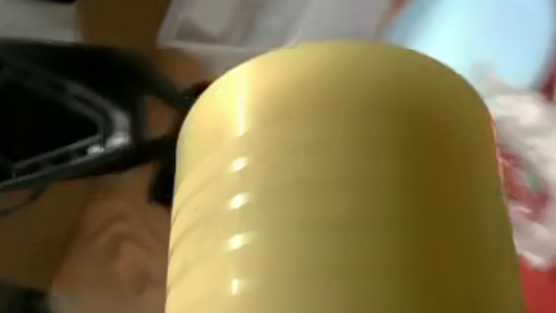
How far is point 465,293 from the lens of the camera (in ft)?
0.232

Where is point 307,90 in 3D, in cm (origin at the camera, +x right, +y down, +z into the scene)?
(0.5, -1.1, 8.3)

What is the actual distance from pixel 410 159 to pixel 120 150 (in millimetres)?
149

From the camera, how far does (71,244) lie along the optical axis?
97.8cm

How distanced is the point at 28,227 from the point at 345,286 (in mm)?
1020

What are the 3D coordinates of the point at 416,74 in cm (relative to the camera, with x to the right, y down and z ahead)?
(2.4, -1.4, 8.4)

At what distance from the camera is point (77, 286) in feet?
2.944

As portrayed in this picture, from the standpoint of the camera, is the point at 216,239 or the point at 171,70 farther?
the point at 171,70

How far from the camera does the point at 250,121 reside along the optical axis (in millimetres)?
84

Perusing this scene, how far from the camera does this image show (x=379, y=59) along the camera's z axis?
85mm

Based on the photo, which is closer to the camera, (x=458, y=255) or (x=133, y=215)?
(x=458, y=255)

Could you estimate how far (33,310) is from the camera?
204.6cm

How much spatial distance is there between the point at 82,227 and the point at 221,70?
42.2 centimetres

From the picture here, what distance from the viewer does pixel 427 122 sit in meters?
0.080

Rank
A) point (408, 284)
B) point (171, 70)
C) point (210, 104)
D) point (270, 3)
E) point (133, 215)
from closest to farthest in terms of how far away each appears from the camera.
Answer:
point (408, 284) < point (210, 104) < point (270, 3) < point (133, 215) < point (171, 70)

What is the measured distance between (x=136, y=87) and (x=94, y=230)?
2.427 ft

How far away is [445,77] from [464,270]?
0.113 feet

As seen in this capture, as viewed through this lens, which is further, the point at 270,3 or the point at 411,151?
the point at 270,3

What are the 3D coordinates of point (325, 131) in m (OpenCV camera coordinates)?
(0.008, -0.004, 0.079)

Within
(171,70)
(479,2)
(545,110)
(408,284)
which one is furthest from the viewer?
(171,70)

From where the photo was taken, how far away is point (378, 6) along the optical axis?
55.1cm

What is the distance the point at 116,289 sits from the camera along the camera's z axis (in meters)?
0.791

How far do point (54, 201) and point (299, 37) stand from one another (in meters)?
0.692
